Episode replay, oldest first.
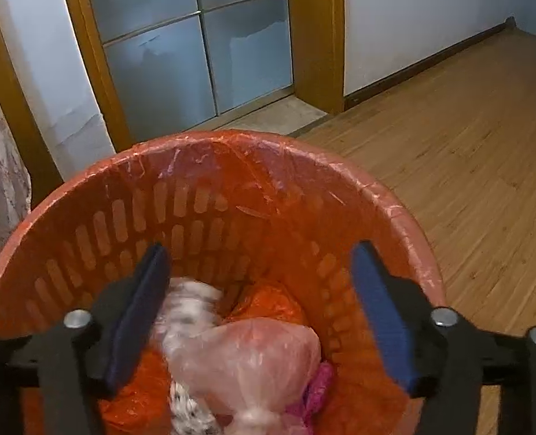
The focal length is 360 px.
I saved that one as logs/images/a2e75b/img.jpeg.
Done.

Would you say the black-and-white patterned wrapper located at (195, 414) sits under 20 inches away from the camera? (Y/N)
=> Y
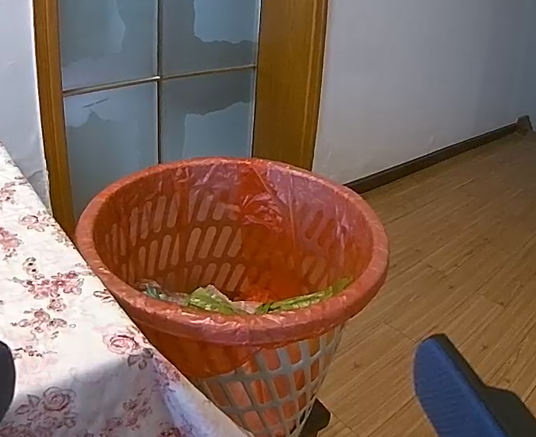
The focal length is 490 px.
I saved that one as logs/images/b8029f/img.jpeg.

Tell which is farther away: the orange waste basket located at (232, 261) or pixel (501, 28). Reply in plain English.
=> Pixel (501, 28) is further.
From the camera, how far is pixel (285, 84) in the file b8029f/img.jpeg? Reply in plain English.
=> Close to 72.2 inches.
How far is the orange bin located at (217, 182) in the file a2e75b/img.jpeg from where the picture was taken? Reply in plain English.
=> Around 11.4 inches.
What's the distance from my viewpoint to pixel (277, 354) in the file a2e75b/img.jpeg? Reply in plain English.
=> 10.5 inches from the camera.
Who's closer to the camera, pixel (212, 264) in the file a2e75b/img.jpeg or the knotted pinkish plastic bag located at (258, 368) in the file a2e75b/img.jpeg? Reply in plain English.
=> That's the knotted pinkish plastic bag located at (258, 368) in the file a2e75b/img.jpeg.
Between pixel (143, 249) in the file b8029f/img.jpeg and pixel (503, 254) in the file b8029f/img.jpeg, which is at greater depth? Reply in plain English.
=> It's pixel (503, 254) in the file b8029f/img.jpeg.
